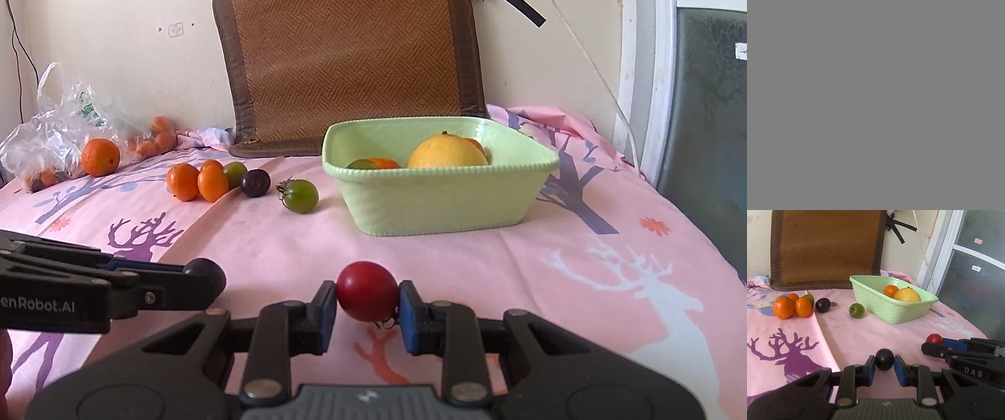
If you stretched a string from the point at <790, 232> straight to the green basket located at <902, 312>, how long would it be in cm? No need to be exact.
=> Roughly 40 cm
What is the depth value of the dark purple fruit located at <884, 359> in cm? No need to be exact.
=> Roughly 15 cm
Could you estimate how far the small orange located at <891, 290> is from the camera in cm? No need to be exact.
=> Roughly 39 cm
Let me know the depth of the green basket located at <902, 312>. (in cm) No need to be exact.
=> Roughly 26 cm
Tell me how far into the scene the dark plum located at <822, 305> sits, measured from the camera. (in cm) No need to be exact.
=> Roughly 25 cm
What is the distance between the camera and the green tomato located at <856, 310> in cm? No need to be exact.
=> Roughly 26 cm
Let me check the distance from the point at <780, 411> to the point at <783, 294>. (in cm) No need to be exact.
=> Roughly 34 cm
